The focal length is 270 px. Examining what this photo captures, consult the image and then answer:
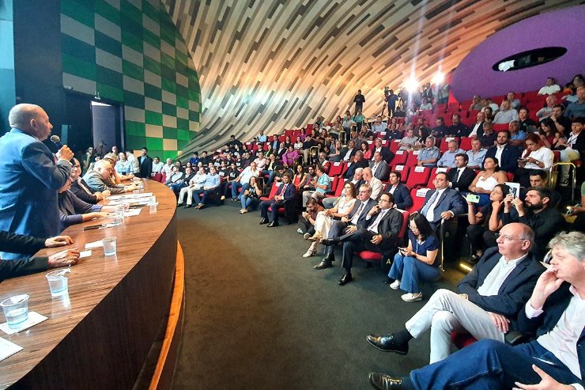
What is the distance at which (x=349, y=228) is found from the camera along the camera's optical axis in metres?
3.04

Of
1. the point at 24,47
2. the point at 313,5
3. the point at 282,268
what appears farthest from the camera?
the point at 313,5

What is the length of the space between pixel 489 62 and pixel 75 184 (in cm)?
1011

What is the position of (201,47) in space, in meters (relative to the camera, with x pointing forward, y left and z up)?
(9.82, 3.28, 5.29)

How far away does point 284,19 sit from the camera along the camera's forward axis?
8609mm

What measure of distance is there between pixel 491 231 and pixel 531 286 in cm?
150

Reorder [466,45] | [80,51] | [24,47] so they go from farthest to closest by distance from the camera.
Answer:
[466,45] → [80,51] → [24,47]

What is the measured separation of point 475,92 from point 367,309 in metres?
8.80

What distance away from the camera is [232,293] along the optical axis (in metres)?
2.41

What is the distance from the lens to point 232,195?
6.70 meters

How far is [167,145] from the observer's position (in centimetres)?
927

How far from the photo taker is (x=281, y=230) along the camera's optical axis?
450cm

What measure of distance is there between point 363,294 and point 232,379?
1337 mm

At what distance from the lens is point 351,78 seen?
10.8m

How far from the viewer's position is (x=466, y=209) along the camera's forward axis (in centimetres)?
310

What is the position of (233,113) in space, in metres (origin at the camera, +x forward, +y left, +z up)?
(10.42, 2.25, 3.11)

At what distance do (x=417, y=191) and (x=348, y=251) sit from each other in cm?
159

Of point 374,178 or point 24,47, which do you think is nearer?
point 374,178

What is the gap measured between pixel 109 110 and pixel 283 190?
19.5ft

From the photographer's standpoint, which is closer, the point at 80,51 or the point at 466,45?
the point at 80,51

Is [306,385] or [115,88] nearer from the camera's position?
[306,385]

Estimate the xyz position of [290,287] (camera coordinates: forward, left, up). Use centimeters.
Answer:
(251, 2, -85)

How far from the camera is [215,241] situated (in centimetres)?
386
